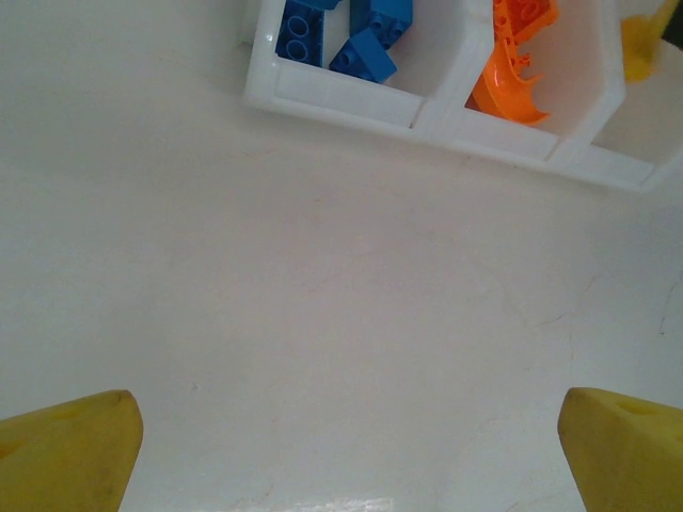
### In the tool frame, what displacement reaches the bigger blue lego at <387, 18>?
You'd move 2.6 cm right, 9.3 cm up and 23.9 cm forward.

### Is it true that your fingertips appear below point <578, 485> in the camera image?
No.

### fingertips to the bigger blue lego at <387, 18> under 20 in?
yes

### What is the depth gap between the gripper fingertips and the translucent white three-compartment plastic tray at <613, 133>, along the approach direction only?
Still 33.8 cm.

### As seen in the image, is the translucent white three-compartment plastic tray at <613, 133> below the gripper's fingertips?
No.

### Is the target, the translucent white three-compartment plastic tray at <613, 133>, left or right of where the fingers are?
The answer is right.

